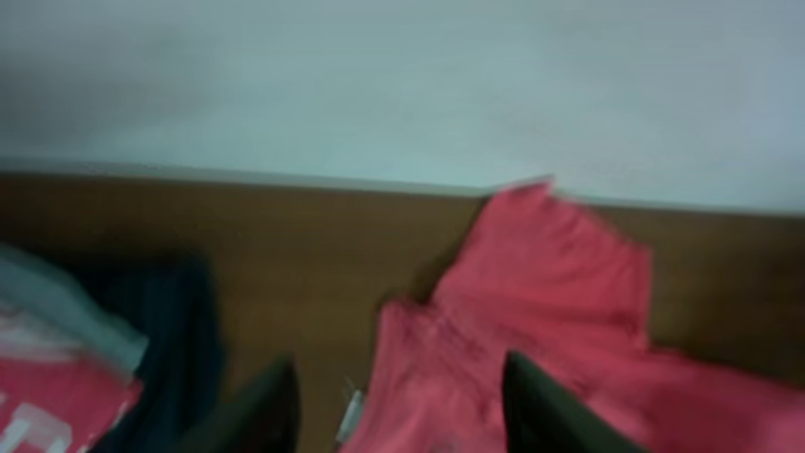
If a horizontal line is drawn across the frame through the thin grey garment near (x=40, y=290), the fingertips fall below it.
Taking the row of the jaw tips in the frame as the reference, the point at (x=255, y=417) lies below it.
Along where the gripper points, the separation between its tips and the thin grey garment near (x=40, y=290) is 14.8 centimeters.
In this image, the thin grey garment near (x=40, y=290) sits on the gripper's left.
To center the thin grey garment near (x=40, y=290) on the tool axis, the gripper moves 23.8 centimeters to the left and 8.1 centimeters down.
